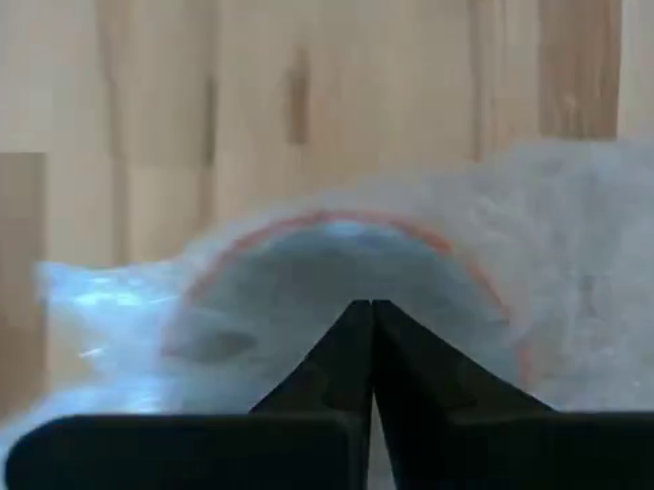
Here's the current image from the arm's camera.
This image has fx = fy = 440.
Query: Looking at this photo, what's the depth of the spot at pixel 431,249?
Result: 19.5 cm
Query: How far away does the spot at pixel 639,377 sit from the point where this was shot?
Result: 18.4 cm
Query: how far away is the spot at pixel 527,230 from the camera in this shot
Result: 19.0 cm
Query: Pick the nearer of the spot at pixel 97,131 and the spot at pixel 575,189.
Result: the spot at pixel 575,189
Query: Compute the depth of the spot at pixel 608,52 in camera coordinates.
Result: 18.7 cm
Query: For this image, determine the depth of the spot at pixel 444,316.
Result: 19.5 cm
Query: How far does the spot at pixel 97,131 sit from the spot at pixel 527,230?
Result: 20.8 cm
